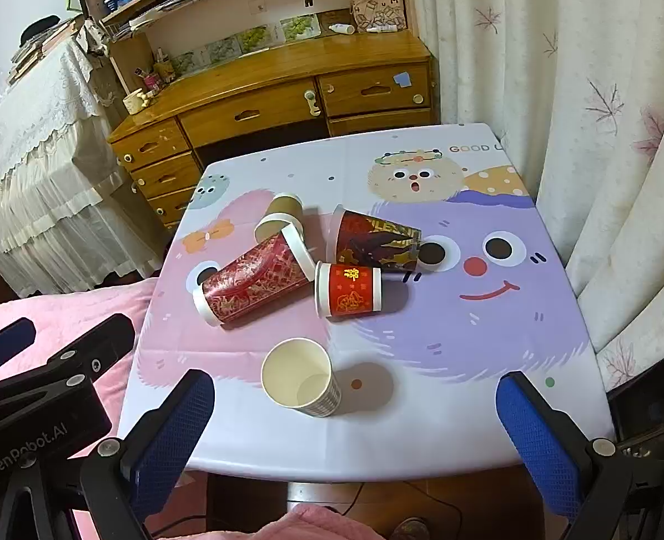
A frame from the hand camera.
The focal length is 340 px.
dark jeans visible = no
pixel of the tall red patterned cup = (253,280)
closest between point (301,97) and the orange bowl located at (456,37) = not in this picture
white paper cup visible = yes
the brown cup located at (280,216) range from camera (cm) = 58
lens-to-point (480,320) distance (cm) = 46
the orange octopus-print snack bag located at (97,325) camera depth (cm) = not in frame
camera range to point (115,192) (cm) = 149
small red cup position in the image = (350,288)
